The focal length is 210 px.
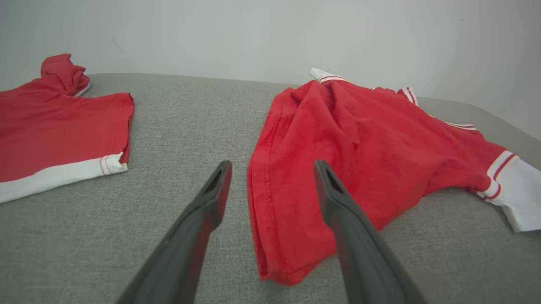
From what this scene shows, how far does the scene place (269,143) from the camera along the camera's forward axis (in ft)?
0.752

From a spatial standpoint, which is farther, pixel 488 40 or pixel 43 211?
pixel 488 40

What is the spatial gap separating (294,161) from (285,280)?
0.342 ft

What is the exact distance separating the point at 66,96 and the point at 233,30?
38.2cm

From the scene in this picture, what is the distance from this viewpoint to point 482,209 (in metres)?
0.207

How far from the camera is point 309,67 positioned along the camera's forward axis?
0.587m

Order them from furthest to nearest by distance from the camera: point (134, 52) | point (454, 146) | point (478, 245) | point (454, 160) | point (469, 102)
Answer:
1. point (469, 102)
2. point (134, 52)
3. point (454, 146)
4. point (454, 160)
5. point (478, 245)

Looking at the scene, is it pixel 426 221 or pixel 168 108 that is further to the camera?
pixel 168 108

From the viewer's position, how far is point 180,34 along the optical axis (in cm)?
50.1

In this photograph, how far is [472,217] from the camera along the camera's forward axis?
0.649 feet

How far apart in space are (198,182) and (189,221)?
122mm

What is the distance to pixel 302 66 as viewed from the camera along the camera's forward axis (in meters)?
0.585

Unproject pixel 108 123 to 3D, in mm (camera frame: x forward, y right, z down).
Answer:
(229, -180, -24)

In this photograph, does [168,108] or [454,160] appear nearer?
[454,160]

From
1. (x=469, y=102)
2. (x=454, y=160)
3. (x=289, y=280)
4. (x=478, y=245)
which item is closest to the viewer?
(x=289, y=280)

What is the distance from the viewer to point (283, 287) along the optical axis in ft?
0.454

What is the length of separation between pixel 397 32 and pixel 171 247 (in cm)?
72.1

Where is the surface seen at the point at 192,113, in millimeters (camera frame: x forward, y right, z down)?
(270, -99, -42)

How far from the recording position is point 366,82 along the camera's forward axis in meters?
0.634

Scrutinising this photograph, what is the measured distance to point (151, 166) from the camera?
7.66 inches

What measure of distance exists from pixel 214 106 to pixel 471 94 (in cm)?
91.5

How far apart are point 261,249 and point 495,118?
62.4 cm

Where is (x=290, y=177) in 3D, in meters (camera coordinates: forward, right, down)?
(0.194, 0.021, 0.031)
